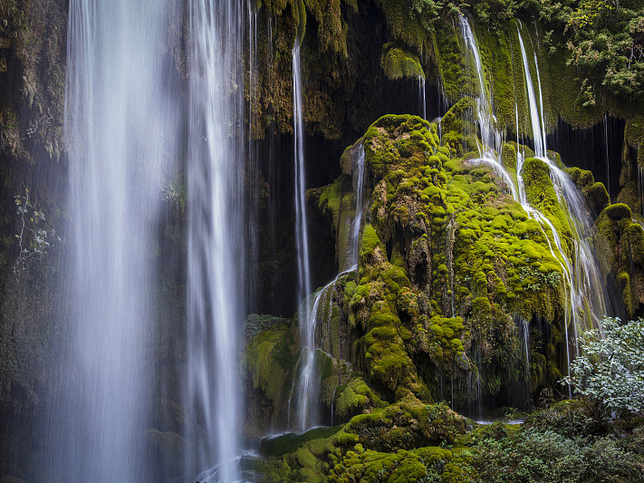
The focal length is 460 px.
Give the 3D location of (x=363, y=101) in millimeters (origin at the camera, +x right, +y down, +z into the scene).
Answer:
(1382, -4671, 15313)

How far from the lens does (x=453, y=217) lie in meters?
11.0

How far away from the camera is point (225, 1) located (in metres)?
11.9

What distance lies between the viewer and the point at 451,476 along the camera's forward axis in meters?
6.42

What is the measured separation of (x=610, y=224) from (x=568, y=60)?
6209 mm

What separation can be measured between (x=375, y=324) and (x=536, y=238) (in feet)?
14.7

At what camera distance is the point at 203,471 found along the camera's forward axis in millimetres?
10533

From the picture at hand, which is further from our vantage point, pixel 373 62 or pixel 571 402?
pixel 373 62

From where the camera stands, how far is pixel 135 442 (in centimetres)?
1104

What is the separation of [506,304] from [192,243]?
8115 millimetres

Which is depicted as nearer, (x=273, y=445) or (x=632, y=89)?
(x=273, y=445)

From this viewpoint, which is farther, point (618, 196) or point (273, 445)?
point (618, 196)

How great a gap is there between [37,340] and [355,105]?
11403 millimetres

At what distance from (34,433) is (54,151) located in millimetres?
6647

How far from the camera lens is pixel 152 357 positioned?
12535 mm

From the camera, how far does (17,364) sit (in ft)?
35.2

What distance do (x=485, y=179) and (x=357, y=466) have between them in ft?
26.0

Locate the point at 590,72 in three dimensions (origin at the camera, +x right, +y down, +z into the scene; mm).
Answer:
(8918, -5638, 15404)

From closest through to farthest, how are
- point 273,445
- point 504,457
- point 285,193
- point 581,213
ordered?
point 504,457 → point 273,445 → point 581,213 → point 285,193

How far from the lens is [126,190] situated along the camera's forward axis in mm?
11174

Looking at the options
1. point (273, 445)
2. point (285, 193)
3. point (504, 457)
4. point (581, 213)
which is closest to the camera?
point (504, 457)

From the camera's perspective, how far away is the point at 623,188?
14.4 meters

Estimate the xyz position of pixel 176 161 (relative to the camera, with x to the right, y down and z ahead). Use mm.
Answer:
(-3949, -2158, 12402)
